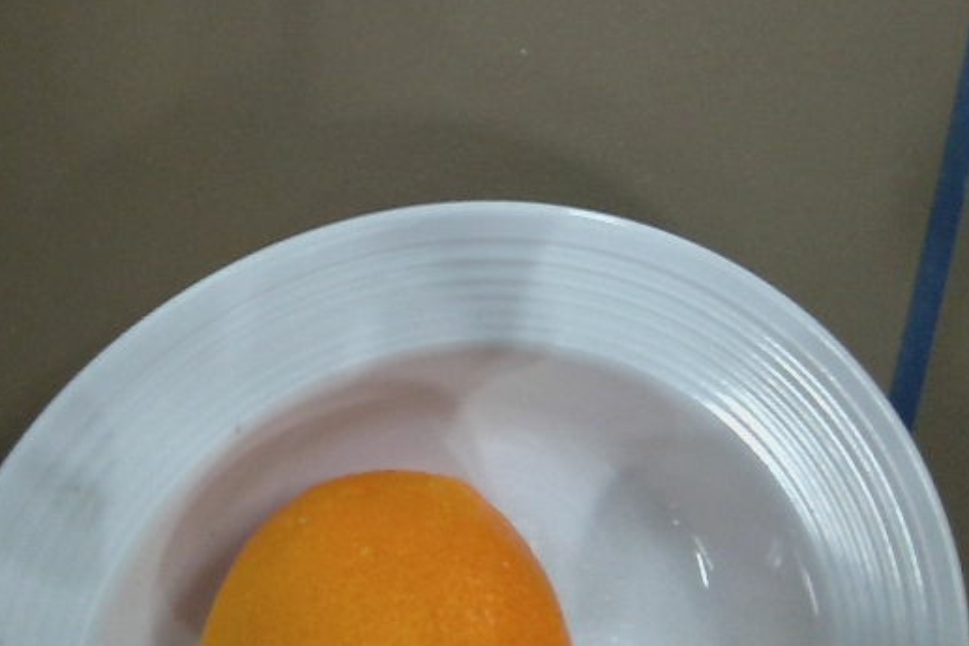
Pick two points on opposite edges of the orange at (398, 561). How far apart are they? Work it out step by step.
True size ≈ 6.2 cm
Opposite edges: (235, 561), (536, 561)
Size in the image = 536 − 235 = 301 px
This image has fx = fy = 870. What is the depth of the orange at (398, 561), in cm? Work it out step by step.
Distance = focal length × true size ÷ size in the image = 870 × 6.2 ÷ 301 = 17.9 cm
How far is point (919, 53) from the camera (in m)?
0.23
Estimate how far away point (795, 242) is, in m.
0.23
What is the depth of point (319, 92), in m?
0.20
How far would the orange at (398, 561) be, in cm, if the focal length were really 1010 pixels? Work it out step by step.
Distance = focal length × true size ÷ size in the image = 1010 × 6.2 ÷ 301 = 20.8 cm
